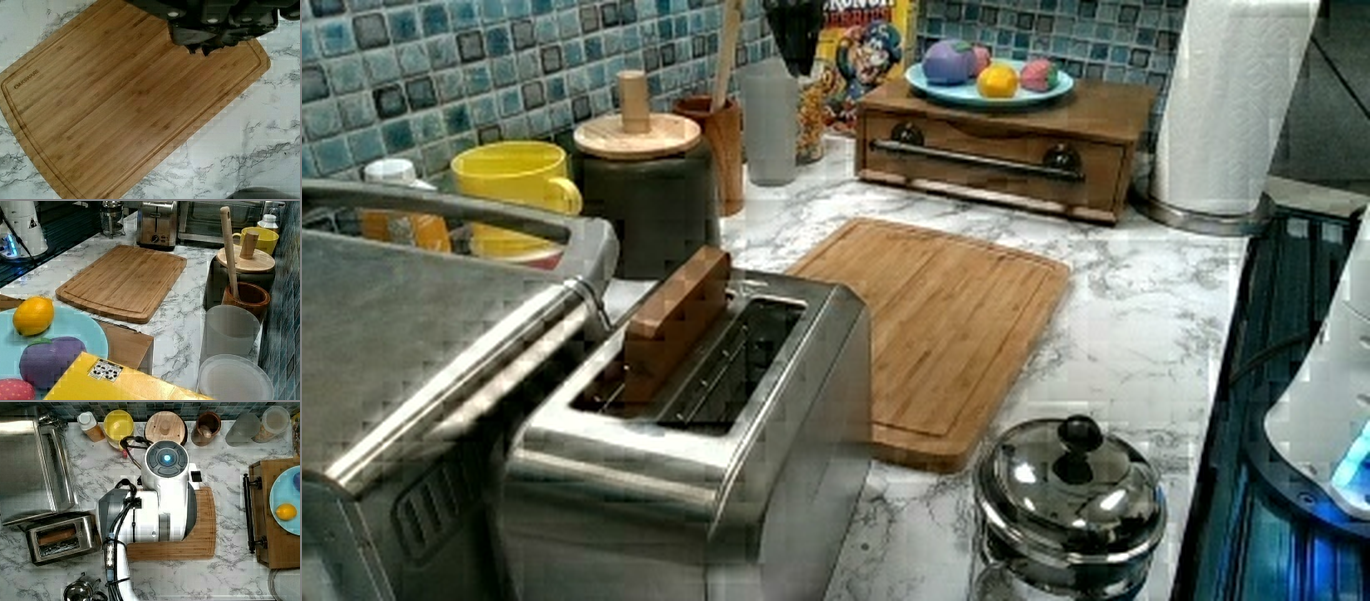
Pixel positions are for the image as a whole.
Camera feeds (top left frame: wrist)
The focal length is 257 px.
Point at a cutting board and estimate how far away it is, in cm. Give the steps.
Location: (119, 112)
Opposite edges: (72, 20), (180, 144)
Size in the image = √((180 - 72)² + (144 - 20)²) = 164 px
Physical size ≈ 29.3 cm
Distance = focal length · physical size / size in the image = 257 · 29.3 / 164 = 45.9 cm
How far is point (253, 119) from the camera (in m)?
0.43
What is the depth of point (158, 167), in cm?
42.2
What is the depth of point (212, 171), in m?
0.42
